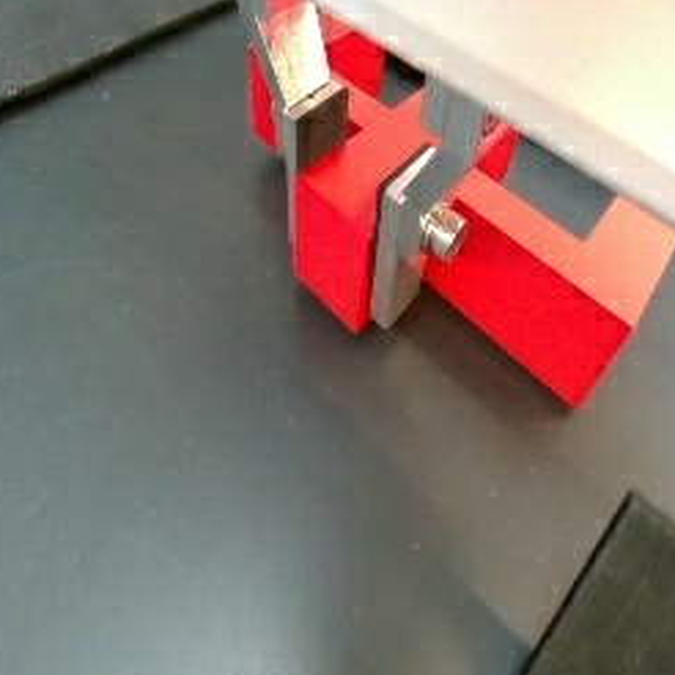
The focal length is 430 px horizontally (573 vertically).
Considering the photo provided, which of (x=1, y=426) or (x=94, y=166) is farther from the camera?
(x=94, y=166)

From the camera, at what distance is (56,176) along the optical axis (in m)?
0.187

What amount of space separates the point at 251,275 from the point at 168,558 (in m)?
0.081

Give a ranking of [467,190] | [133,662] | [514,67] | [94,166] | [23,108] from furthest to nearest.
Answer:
[23,108], [94,166], [467,190], [133,662], [514,67]

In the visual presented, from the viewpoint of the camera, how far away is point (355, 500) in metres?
0.118

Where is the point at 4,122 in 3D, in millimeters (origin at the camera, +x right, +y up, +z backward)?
(-165, 80, -207)

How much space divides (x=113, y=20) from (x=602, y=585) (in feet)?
0.939

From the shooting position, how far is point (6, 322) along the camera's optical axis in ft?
0.471

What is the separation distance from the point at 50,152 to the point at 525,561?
22.9 cm

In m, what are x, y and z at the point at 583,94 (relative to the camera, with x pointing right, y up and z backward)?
(0.035, 0.026, -0.062)

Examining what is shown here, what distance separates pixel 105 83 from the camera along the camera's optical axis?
0.230 metres

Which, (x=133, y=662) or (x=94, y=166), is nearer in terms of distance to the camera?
(x=133, y=662)

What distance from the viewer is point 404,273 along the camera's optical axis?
13.5 cm

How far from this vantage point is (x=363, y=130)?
0.158m

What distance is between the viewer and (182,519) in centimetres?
11.3

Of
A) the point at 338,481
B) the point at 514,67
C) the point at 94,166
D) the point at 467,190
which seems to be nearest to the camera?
the point at 514,67

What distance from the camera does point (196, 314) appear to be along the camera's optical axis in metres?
0.150

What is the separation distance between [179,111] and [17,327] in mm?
118

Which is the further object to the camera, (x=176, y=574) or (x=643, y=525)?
(x=176, y=574)

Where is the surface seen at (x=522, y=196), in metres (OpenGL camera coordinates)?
(0.082, 0.047, -0.194)

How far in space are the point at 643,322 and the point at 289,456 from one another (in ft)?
0.435

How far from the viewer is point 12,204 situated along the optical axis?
176mm
